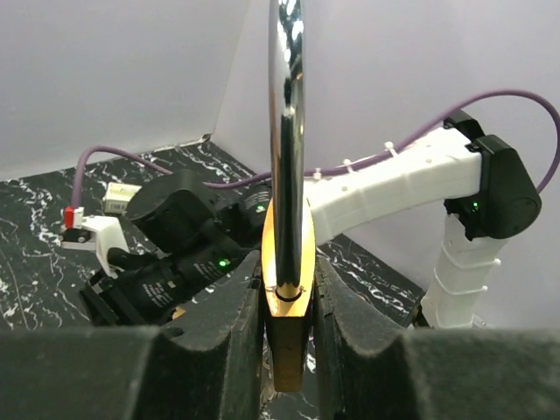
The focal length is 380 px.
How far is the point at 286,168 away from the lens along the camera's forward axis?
3.40 inches

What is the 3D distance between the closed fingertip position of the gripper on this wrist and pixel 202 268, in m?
0.246

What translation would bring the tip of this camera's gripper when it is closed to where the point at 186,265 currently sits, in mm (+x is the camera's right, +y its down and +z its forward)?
(-95, 36, 228)

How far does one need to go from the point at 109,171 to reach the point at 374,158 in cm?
65.0

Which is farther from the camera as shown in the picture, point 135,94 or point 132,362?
point 135,94

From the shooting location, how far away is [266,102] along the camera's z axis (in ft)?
3.299

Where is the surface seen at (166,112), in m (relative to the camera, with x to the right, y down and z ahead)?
(-0.281, -0.243, 0.954)

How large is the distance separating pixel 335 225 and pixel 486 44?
0.549 m

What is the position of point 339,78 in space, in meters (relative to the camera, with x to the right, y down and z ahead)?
(0.136, -0.301, 0.863)

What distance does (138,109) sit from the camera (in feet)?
2.895

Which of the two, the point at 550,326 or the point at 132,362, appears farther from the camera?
the point at 550,326

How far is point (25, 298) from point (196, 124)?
656mm

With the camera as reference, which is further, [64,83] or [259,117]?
[259,117]

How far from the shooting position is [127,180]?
0.828 meters

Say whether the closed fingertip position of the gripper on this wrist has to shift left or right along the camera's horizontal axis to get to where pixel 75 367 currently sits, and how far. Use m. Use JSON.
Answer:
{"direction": "left", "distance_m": 0.021}

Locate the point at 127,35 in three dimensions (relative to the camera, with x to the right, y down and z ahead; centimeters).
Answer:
(-30.4, -34.8, 76.5)

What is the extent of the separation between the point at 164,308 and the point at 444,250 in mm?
340

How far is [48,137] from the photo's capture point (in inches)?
29.52

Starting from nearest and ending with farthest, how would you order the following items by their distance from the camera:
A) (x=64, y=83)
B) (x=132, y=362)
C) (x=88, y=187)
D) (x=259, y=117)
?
(x=132, y=362)
(x=64, y=83)
(x=88, y=187)
(x=259, y=117)

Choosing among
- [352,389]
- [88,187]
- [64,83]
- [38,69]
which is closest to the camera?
[352,389]

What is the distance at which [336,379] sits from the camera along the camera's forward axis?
0.265 feet

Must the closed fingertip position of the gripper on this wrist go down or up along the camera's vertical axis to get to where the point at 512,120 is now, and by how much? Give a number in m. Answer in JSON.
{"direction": "up", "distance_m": 0.188}

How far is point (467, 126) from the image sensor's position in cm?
38.4

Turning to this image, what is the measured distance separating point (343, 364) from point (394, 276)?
831 mm

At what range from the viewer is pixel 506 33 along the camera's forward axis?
657mm

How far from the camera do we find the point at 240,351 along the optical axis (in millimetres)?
81

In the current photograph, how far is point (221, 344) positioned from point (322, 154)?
0.900 metres
